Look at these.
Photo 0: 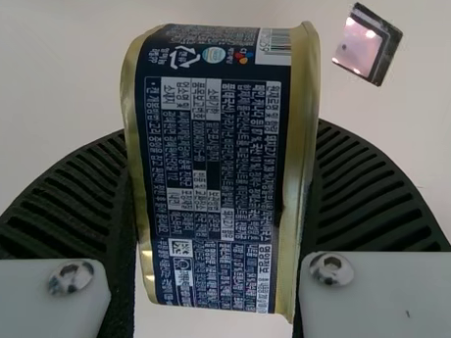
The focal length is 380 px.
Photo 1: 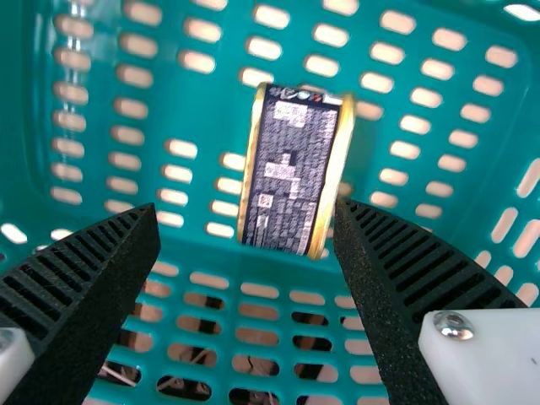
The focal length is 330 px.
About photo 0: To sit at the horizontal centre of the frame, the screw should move right.
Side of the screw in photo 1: right.
